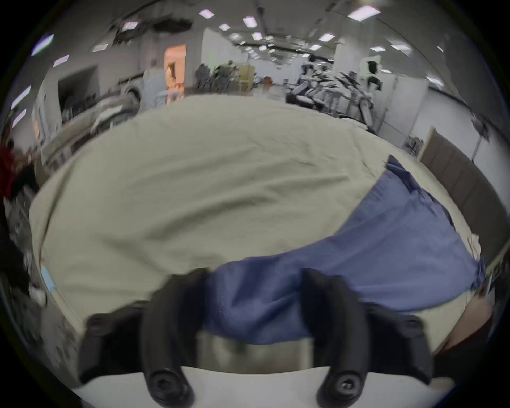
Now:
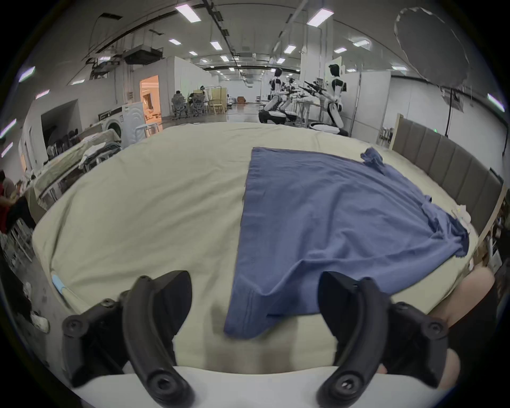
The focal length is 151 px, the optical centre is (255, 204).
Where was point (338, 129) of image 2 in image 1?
[366, 126]
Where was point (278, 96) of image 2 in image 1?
[309, 81]
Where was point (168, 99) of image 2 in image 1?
[193, 70]
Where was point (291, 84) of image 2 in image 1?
[323, 72]
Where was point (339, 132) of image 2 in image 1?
[367, 130]
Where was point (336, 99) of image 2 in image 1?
[369, 96]
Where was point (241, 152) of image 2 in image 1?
[280, 132]
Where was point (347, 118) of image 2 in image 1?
[376, 118]
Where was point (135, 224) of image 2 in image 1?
[142, 209]
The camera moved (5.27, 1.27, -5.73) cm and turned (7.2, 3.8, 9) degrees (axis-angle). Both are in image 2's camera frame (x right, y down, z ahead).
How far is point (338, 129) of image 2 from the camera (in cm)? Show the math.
In image 1: (366, 126)
Lens distortion: too large to triangulate
Estimated depth ≈ 226.2 cm
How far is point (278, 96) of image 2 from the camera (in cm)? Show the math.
In image 1: (309, 81)
Lens distortion: too large to triangulate
Estimated depth ≈ 320.3 cm
